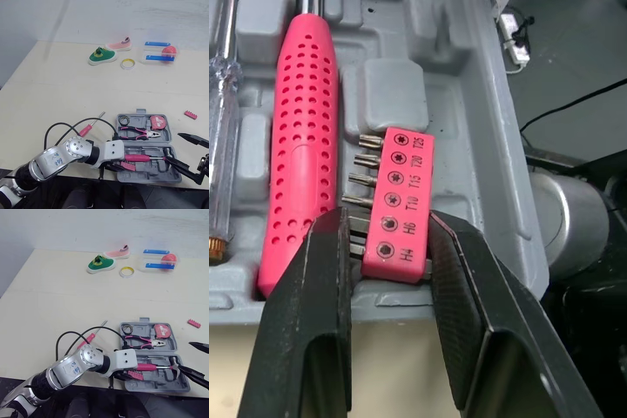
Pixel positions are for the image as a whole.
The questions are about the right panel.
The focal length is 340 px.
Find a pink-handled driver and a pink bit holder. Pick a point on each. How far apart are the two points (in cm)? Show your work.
Pink-handled driver: at (304, 148), depth ≈ 10.2 cm
Pink bit holder: at (395, 205), depth ≈ 9.4 cm
Gap across the image ≈ 3.2 cm
Depth gap = 10.2 - 9.4 = 0.8 cm
Distance = sqrt(gap across the image^2 + depth gap^2) = sqrt(3.2^2 + 0.8^2) = 3.3 cm
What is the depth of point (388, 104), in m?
0.118
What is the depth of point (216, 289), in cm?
8.7
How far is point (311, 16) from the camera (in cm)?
12.5
